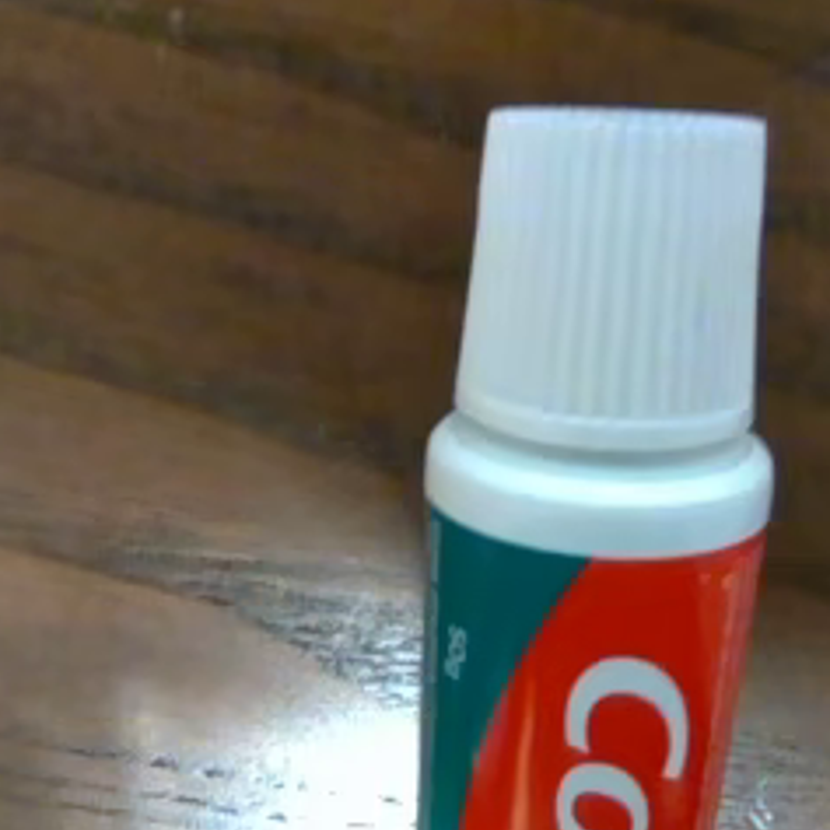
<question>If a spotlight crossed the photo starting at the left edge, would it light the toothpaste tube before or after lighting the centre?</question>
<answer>After.</answer>
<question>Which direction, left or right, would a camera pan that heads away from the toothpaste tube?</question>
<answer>Left.</answer>
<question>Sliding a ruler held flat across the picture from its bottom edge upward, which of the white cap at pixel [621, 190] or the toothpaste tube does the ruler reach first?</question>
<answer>The toothpaste tube.</answer>
